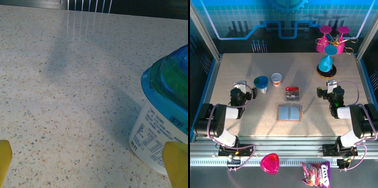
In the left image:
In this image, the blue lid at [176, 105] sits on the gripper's right.
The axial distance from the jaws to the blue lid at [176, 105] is 10 millimeters.
